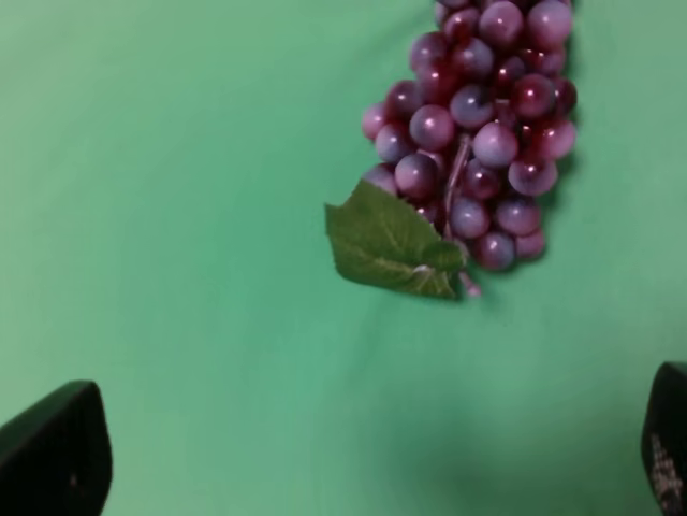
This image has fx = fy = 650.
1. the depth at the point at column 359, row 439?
That's 32.1 cm.
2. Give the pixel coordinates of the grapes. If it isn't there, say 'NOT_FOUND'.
column 474, row 124
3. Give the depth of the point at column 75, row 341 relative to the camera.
32.3 cm.
